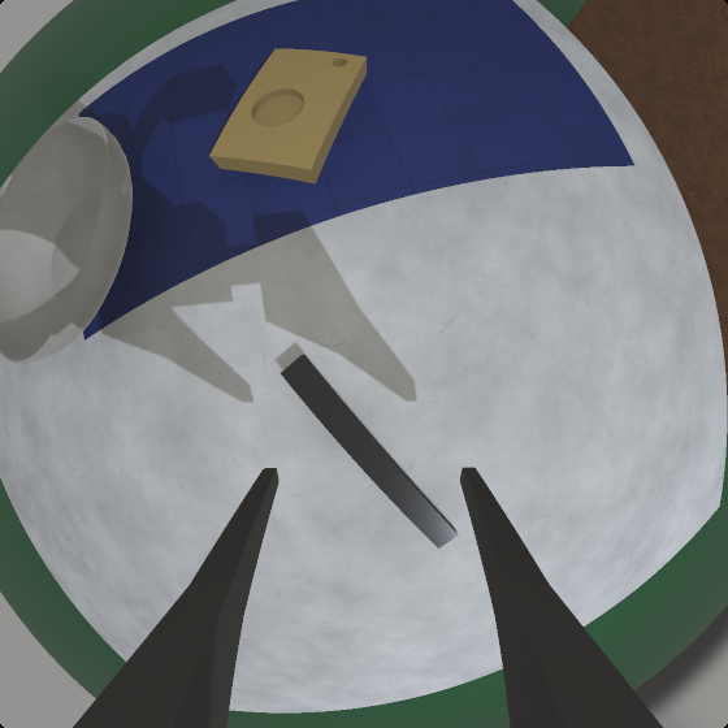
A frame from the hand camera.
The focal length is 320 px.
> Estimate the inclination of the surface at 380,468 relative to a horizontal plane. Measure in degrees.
0
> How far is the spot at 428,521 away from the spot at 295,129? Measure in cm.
22.6
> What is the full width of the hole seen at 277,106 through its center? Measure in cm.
3.1
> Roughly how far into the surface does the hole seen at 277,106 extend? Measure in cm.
0.6
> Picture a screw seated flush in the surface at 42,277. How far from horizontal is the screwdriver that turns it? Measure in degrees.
57
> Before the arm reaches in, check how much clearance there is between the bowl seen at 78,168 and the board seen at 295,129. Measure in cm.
4.7
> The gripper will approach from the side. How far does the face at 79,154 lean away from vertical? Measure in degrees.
33
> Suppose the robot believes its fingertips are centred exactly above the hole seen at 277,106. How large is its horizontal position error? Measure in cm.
19.7
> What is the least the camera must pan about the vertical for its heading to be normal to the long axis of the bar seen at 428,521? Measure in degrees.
51
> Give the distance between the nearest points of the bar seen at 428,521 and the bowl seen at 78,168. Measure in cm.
10.7
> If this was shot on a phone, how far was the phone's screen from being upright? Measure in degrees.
85
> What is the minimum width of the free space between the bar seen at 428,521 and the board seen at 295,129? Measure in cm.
9.3
